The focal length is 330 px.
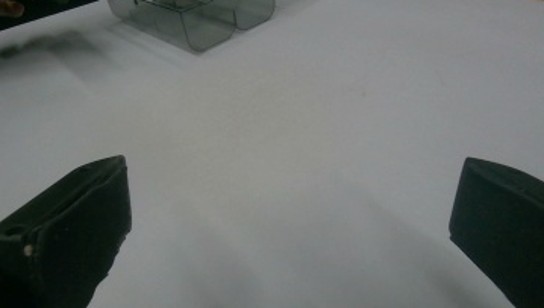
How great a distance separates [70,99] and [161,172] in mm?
147

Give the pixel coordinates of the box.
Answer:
[193,6]

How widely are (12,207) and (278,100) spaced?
191 millimetres

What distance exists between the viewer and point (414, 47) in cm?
29.7

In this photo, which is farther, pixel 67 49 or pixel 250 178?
pixel 67 49

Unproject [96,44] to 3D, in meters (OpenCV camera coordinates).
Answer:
(-0.204, -0.127, 0.369)

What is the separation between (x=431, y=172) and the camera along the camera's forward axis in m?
0.192

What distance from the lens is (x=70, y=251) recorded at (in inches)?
2.43

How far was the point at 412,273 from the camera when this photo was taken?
0.491 feet

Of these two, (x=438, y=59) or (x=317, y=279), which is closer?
(x=317, y=279)

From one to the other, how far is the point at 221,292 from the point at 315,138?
0.114m

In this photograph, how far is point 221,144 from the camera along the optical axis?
22.4 centimetres

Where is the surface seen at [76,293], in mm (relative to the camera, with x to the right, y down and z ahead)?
(-39, 28, 64)

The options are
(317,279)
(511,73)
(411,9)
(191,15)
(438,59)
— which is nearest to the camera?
(317,279)

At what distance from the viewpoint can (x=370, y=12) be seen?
0.362 m

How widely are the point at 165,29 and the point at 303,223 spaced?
0.858 feet

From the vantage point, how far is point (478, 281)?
0.145 m

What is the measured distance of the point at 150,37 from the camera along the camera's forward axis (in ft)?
1.208
